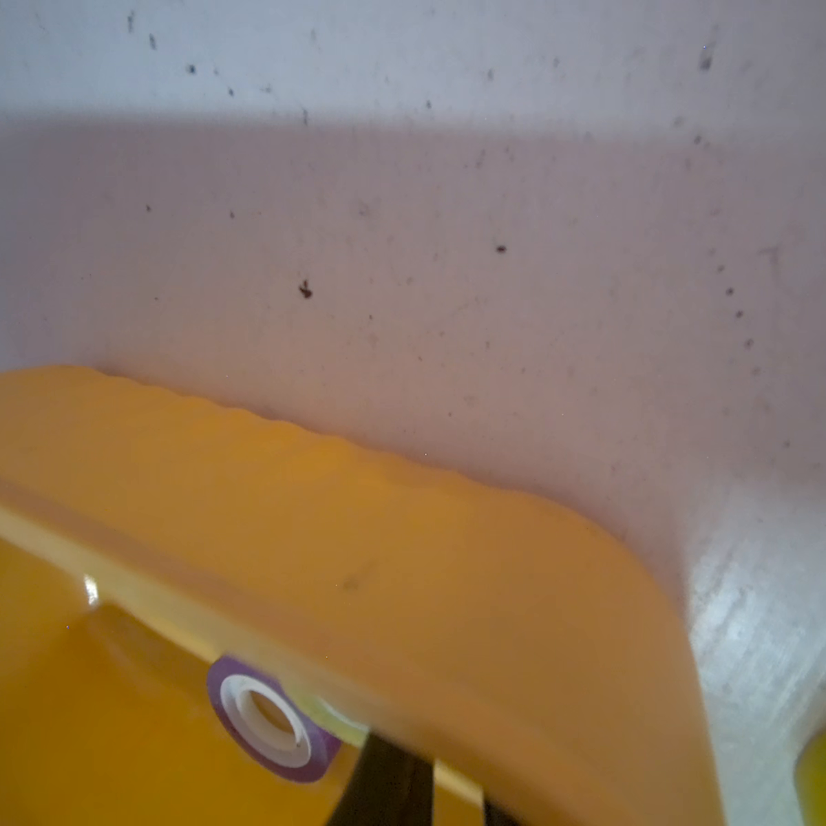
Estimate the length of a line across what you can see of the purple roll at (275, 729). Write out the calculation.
Real size ≈ 5.4 cm
Endpoints: (210, 667), (323, 775)
Size in pixels = sqrt((323 - 210)^2 + (775 - 667)^2) = 156 px
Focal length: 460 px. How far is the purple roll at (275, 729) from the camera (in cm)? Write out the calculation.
Depth = focal length * real size / size in pixels = 460 * 5.4 / 156 = 15.9 cm
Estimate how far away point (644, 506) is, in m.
0.10
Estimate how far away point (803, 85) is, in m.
0.07
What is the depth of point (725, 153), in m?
0.07
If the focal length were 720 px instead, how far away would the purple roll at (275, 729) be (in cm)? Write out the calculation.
Depth = focal length * real size / size in pixels = 720 * 5.4 / 156 = 24.9 cm
